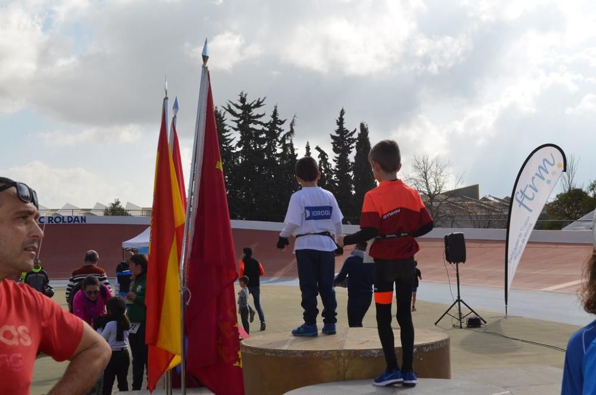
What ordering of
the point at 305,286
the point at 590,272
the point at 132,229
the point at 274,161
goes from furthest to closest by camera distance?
the point at 274,161 > the point at 132,229 > the point at 305,286 > the point at 590,272

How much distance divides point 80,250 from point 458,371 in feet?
106

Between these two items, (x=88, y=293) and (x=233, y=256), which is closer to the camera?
(x=233, y=256)

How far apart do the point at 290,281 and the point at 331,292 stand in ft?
71.6

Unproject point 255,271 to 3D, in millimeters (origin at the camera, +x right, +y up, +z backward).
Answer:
(-967, -1684, -13219)

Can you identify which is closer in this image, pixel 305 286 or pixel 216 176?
pixel 216 176

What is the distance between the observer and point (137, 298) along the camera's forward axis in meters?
7.28

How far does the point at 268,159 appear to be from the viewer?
60219 mm

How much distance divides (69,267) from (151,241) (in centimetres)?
3122

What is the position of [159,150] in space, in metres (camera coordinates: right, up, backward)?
(-1.25, 0.43, -5.25)

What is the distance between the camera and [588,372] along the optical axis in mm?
1411

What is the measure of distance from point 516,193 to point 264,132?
50248mm

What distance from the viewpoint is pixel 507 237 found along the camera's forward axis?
12.6 meters

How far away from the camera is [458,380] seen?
494cm

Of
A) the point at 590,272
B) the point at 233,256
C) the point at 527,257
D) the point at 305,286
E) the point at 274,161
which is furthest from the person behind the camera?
the point at 274,161

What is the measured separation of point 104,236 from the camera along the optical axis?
127ft

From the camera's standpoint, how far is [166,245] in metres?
4.98

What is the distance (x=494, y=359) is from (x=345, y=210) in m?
51.0

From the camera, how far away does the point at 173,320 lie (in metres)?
4.82

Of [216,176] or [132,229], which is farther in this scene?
[132,229]

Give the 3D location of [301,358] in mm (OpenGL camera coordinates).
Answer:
(29, -1432, -5195)

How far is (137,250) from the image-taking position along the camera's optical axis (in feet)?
51.9

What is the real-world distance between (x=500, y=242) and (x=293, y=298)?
19.6 m
